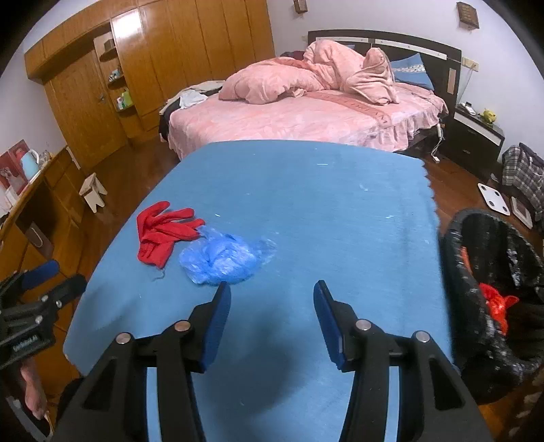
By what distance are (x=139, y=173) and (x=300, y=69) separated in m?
1.68

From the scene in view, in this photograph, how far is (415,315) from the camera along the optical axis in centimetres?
18.4

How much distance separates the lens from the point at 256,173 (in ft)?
1.31

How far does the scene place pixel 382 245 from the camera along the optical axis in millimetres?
253

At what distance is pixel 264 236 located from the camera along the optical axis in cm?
29.2

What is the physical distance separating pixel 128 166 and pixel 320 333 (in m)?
2.56

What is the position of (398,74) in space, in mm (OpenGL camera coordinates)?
(1091, 1356, -1162)

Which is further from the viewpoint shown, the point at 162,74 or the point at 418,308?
the point at 162,74

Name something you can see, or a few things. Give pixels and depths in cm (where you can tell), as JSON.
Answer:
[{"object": "red glove", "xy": [162, 236], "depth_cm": 29.6}, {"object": "scale", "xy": [495, 199]}, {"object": "crumpled blue plastic bag", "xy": [224, 260], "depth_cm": 23.4}, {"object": "black-lined trash bin", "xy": [493, 306]}, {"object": "nightstand", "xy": [476, 136]}]

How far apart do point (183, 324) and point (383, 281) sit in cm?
22.6

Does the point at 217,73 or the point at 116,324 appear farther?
the point at 217,73

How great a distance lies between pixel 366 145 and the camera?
28.74 inches

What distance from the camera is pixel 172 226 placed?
300 mm

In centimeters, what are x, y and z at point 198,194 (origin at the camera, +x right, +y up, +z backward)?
(-14.0, 7.1, -38.0)

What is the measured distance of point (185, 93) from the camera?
1.24 meters

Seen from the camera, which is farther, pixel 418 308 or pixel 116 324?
pixel 116 324

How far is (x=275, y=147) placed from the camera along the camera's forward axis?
1.514ft

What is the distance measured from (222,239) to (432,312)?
27.4 centimetres
